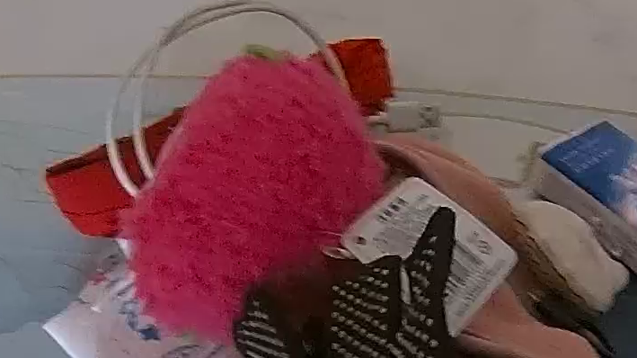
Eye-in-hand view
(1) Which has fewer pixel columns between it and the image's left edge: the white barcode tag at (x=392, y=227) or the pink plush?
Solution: The pink plush.
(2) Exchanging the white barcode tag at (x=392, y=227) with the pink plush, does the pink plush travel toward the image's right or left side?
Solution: Right.
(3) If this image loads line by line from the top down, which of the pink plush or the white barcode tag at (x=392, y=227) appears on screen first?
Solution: The pink plush.
